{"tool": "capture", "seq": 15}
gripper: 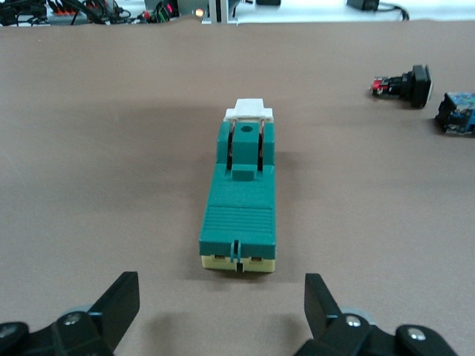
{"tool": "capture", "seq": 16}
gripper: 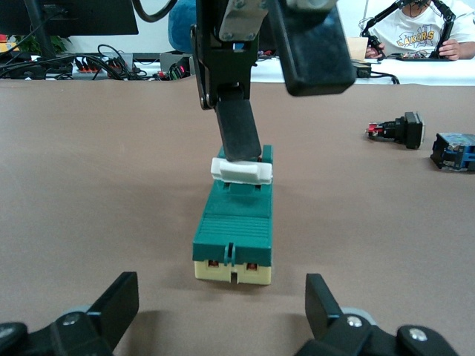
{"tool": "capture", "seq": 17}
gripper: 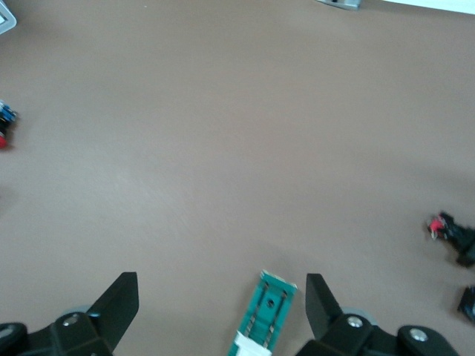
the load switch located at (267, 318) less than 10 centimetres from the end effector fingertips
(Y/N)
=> N.
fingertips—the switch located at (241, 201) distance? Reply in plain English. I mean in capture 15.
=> About 5.3 centimetres.
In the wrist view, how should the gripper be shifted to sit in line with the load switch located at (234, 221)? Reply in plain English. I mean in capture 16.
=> 0.7 centimetres to the right and 3.8 centimetres up to line up with the load switch located at (234, 221).
